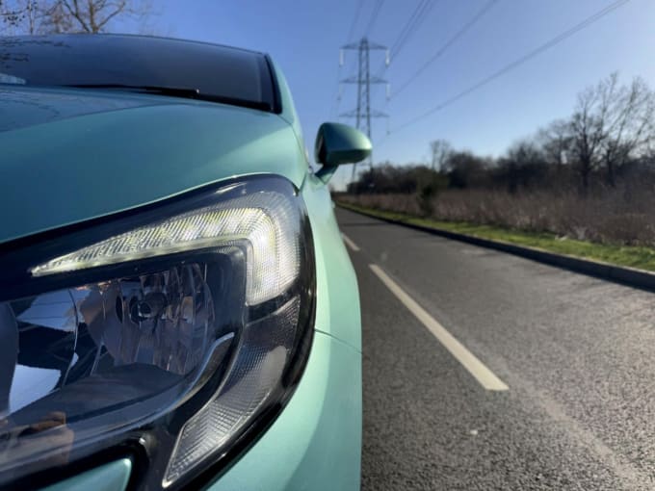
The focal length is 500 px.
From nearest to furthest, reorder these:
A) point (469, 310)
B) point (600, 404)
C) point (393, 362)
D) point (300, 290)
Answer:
point (300, 290) → point (600, 404) → point (393, 362) → point (469, 310)

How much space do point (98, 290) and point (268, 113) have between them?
989 millimetres

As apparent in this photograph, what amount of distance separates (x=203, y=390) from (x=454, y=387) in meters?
2.59

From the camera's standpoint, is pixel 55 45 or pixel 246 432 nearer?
pixel 246 432

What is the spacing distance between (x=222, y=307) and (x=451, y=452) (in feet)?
6.14

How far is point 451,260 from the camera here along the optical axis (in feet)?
30.6

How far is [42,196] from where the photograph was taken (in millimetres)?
770

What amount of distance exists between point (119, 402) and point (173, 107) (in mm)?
857

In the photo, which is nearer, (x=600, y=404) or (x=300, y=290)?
(x=300, y=290)

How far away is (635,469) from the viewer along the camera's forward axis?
209 centimetres

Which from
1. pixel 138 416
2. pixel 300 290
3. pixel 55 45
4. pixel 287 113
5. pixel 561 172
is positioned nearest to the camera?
pixel 138 416

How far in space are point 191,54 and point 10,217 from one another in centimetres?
185

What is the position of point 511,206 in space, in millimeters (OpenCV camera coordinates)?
(6560, -1387, 17625)

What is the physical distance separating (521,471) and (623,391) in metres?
1.27

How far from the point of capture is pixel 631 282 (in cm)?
688

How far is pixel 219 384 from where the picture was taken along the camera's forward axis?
2.52 feet

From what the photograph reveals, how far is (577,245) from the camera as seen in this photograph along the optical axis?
35.2ft

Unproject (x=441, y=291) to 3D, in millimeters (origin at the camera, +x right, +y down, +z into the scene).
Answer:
(1423, 571, 6180)

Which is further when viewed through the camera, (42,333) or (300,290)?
(300,290)

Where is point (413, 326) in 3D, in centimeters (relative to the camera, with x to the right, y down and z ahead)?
(79, 74, 453)

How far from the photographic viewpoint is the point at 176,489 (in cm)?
69

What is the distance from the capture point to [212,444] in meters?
0.73

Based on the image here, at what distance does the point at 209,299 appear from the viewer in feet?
2.60
